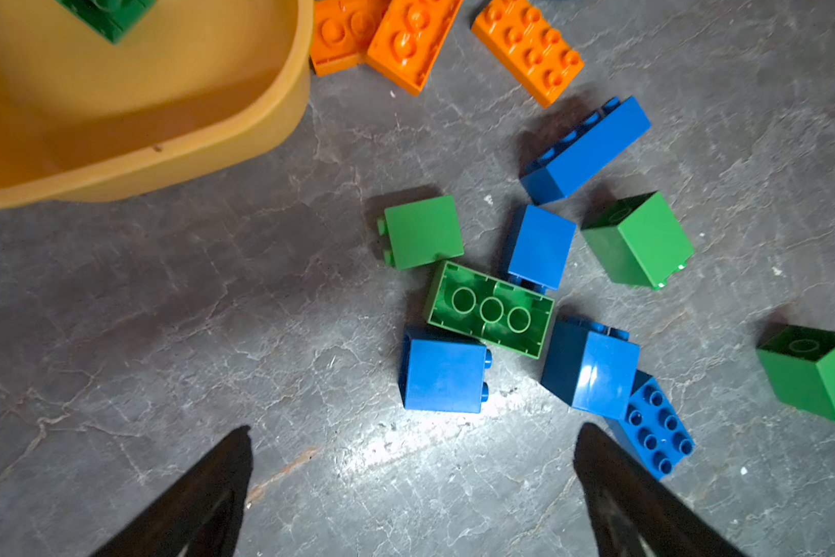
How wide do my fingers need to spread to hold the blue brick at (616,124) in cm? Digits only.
2.5
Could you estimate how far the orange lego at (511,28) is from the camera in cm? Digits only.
19.9
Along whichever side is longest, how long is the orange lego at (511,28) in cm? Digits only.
6.2
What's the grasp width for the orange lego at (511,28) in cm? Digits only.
3.5
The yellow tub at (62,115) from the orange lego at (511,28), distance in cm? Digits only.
24.1
